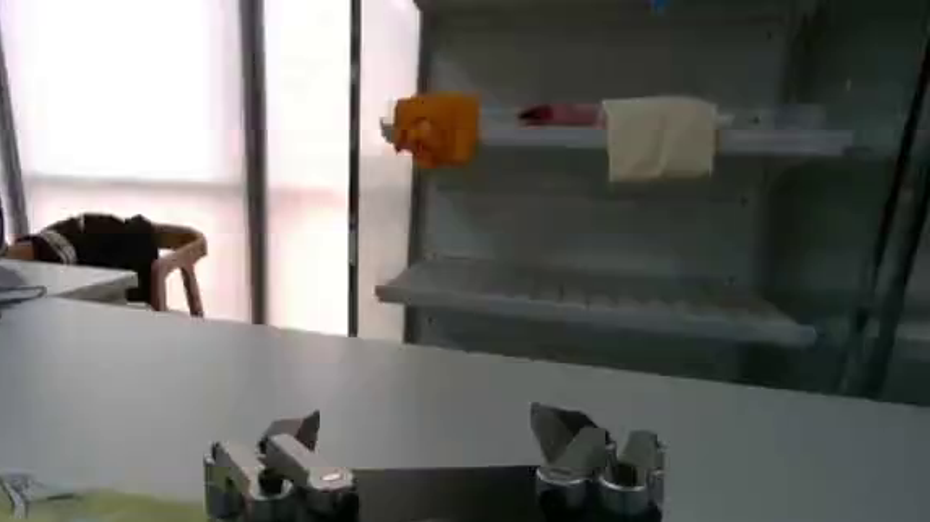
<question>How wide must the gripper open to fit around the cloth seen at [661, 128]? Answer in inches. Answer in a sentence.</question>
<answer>It measures about 7.7in.</answer>
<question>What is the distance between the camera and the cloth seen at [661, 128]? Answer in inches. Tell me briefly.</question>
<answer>Estimated at 40.4in.</answer>
